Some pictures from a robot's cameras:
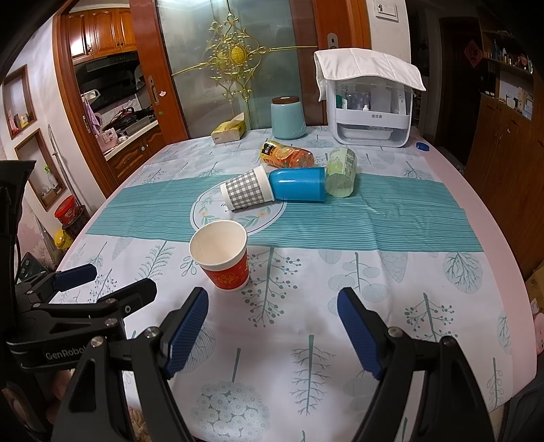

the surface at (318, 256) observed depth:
29.8 centimetres
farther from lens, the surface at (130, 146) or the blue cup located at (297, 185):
the surface at (130, 146)
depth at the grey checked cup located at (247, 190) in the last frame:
35.4 centimetres
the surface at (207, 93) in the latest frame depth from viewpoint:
69.1 centimetres
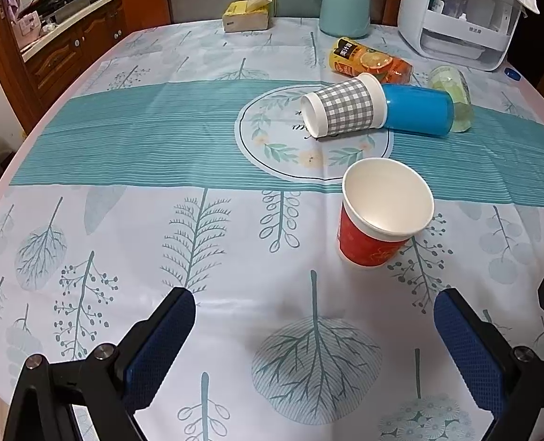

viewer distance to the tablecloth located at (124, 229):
27.7 centimetres
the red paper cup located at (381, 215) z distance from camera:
20.0 centimetres
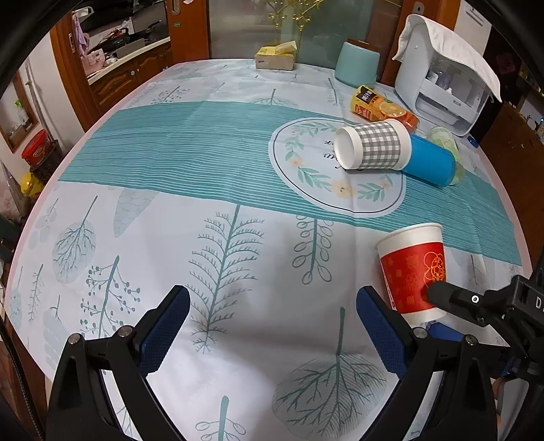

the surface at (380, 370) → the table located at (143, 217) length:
28.4 centimetres
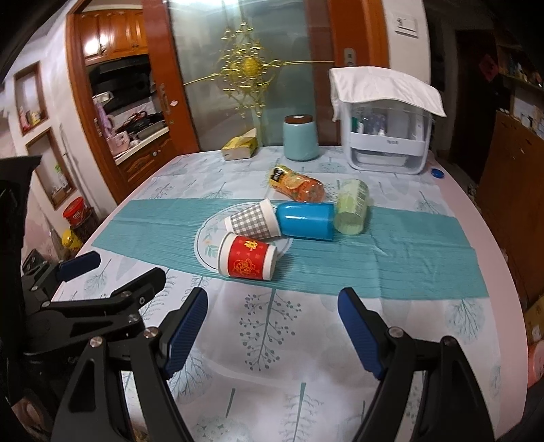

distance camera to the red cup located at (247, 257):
29.1 centimetres
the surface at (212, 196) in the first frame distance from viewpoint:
44.4 centimetres
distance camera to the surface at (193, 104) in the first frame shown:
72.1 centimetres
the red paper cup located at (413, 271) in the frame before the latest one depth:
13.2 centimetres
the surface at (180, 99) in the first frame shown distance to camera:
70.0 centimetres
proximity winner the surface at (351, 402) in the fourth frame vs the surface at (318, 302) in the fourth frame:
the surface at (351, 402) in the fourth frame
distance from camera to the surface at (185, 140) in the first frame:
83.4 centimetres
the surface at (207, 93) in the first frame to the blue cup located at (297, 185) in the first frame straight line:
68.4 centimetres
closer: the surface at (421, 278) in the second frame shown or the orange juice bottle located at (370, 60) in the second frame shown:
the surface at (421, 278) in the second frame shown
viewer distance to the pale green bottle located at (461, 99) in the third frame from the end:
30.8 centimetres
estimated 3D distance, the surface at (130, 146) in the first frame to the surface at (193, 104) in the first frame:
101.0 centimetres
